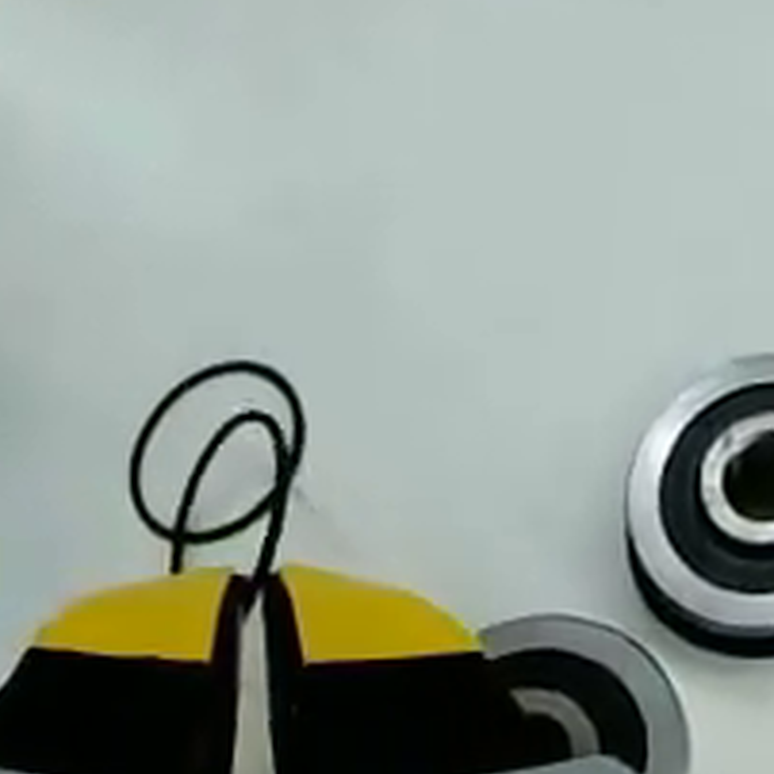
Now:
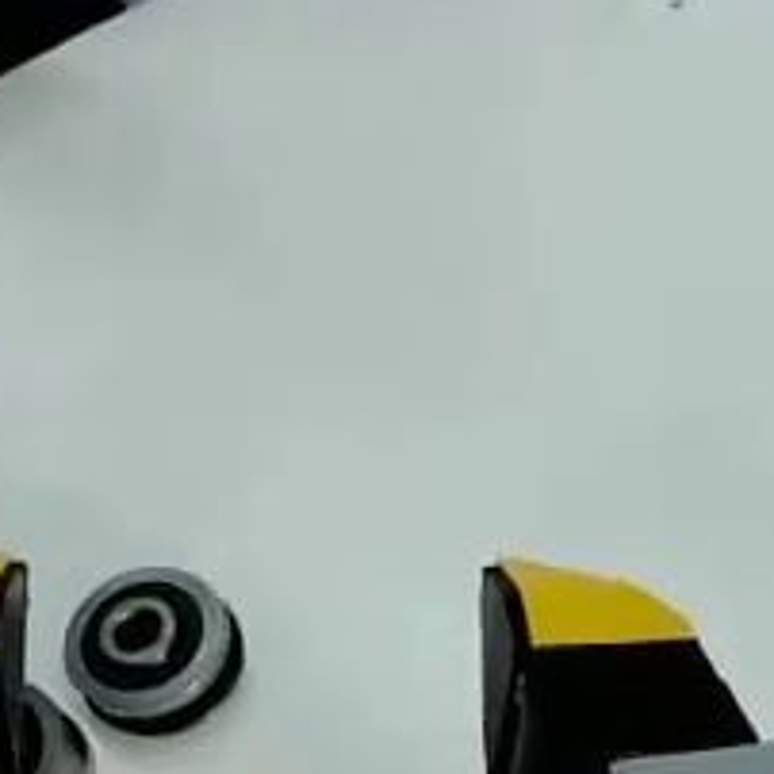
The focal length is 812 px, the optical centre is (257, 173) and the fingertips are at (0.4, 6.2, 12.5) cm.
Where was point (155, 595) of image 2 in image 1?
out of view
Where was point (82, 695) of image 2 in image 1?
[654, 602]
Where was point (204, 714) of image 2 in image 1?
out of view
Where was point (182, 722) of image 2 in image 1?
out of view
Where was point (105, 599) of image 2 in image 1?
[699, 418]
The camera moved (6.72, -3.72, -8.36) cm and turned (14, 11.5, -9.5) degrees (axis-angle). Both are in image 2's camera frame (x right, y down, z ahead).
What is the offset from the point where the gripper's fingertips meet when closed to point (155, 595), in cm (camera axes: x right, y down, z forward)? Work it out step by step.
In image 1: out of view, so can't triangulate
Depth by eye: about 17.9 cm
Right of the camera: about -2.5 cm
Down from the camera: about 10.3 cm
From the fingertips = (right, down, depth) - fingertips = (-2.5, 10.3, 17.9) - (0.4, 6.2, 12.5) = (-2.9, 4.1, 5.4) cm
If I closed now, would that point be between the fingertips? no
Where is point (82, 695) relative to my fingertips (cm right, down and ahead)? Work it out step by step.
In image 1: (654, 602)
Lens distortion: too large to triangulate
Depth by eye: about 16.2 cm
Right of the camera: about -4.2 cm
Down from the camera: about 12.5 cm
From the fingertips = (right, down, depth) - fingertips = (-4.2, 12.5, 16.2) - (0.4, 6.2, 12.5) = (-4.6, 6.3, 3.7) cm
If I closed now, would that point be between the fingertips? no
